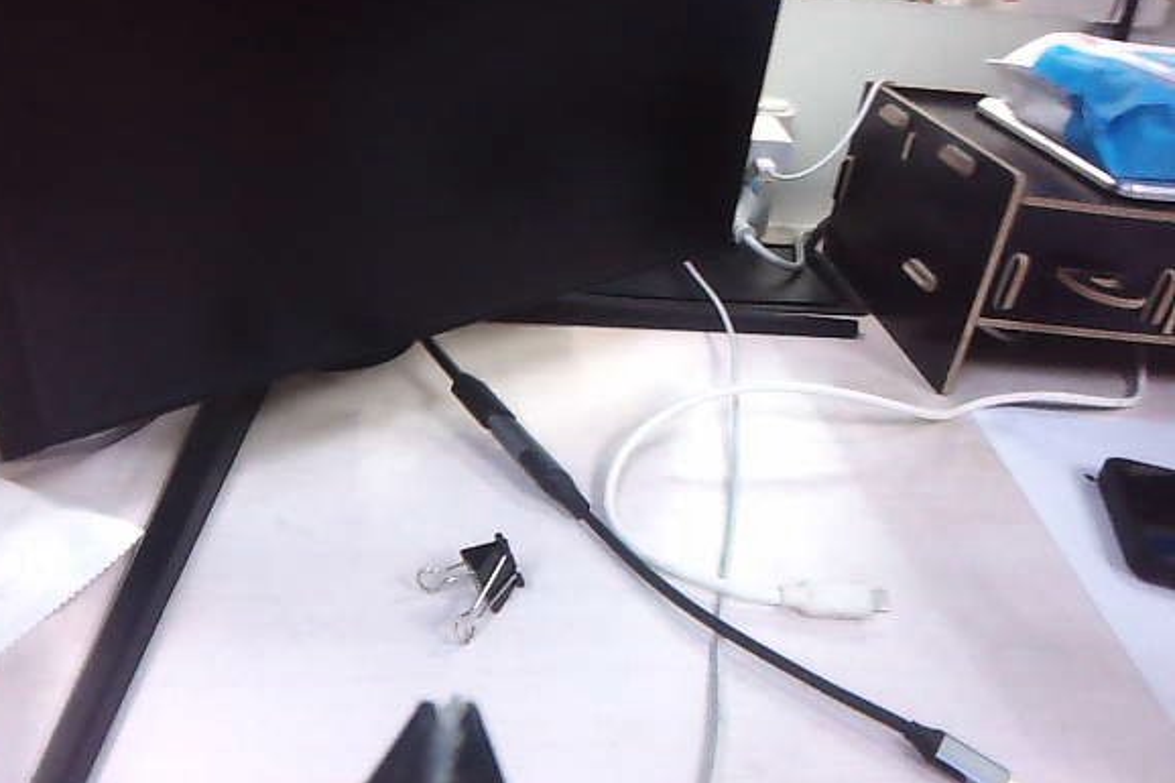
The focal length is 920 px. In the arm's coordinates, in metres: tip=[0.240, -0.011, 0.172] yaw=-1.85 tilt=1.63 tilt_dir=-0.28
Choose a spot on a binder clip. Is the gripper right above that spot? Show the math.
Binder clip: pixel (486, 564)
Going straight down, the gripper lands: below the picture
Offset right in the picture ≈ 0.002 m
Offset up in the picture ≈ 0.186 m
Picture right, in the arm's axes = (cos(yaw), sin(yaw)) = (cos(-1.85), sin(-1.85)) = (-0.276, -0.961)
Picture up, in the arm's axes = (-sin(yaw), cos(yaw)) = (0.961, -0.276)
Move = offset right × picture right + offset up × picture up = 0.002 × (-0.276, -0.961) + 0.186 × (0.961, -0.276) = (0.178, -0.053) m
New position = tip + move = (0.240, -0.011) + (0.178, -0.053) = (0.418, -0.064) m
Distance to move = √(0.178² + (-0.053)²) = 0.186 m
Lined up (within 0.02 m)? 0.186 ≥ 0.02, so no
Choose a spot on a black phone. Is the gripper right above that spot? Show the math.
Black phone: pixel (1137, 489)
Going straight down, the gripper lands: below the picture
Offset right in the picture ≈ 0.284 m
Offset up in the picture ≈ 0.277 m
Picture right, in the arm's axes = (cos(yaw), sin(yaw)) = (cos(-1.85), sin(-1.85)) = (-0.276, -0.961)
Picture up, in the arm's axes = (-sin(yaw), cos(yaw)) = (0.961, -0.276)
Move = offset right × picture right + offset up × picture up = 0.284 × (-0.276, -0.961) + 0.277 × (0.961, -0.276) = (0.188, -0.349) m
New position = tip + move = (0.240, -0.011) + (0.188, -0.349) = (0.428, -0.360) m
Distance to move = √(0.188² + (-0.349)²) = 0.396 m
Lined up (within 0.02 m)? 0.396 ≥ 0.02, so no
